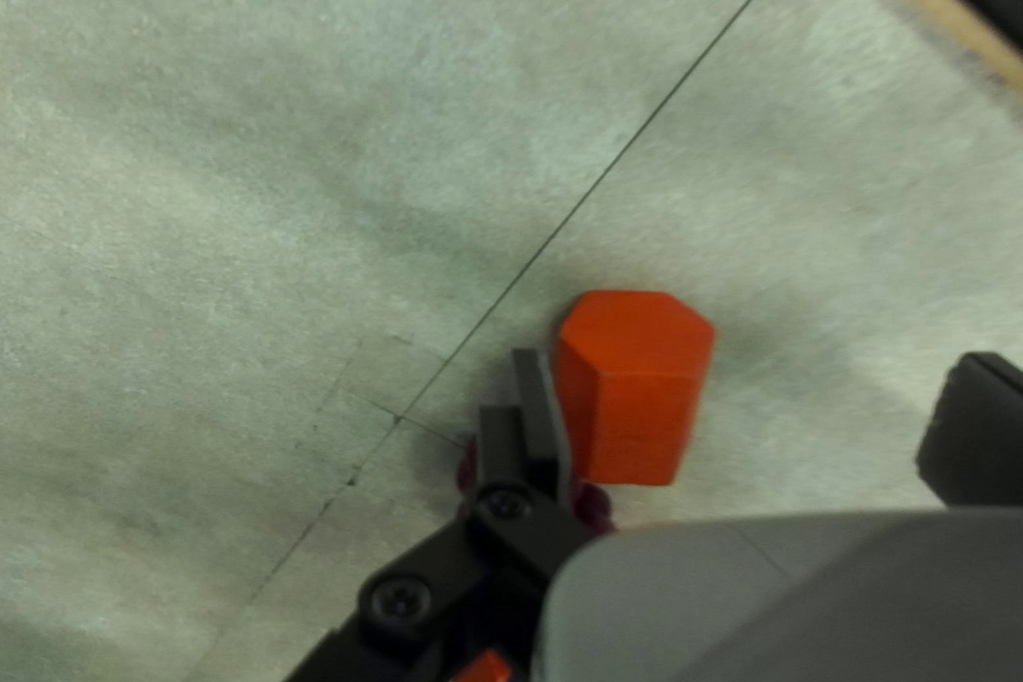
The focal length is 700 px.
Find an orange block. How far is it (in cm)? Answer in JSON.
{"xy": [636, 336], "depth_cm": 17.5}
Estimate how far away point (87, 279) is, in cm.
20.8
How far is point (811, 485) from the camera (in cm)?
23.1
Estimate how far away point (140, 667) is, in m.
0.365
